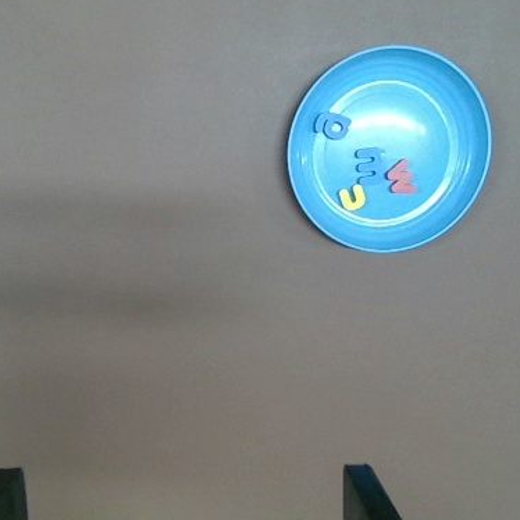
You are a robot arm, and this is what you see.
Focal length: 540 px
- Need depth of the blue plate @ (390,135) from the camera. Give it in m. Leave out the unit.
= 0.53
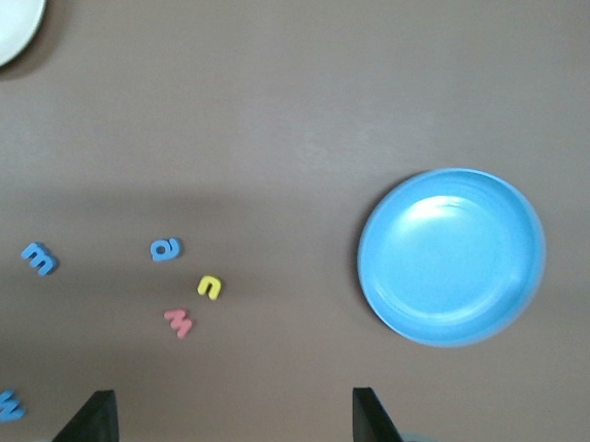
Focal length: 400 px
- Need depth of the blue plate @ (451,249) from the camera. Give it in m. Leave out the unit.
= 0.45
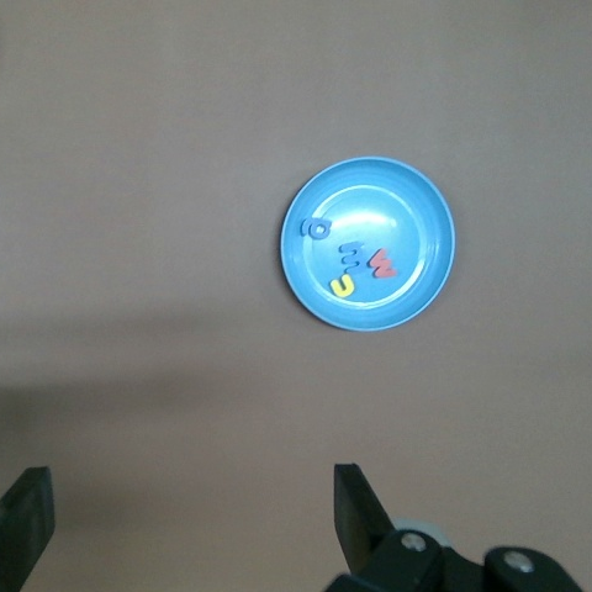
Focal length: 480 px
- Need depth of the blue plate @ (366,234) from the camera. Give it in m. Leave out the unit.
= 0.55
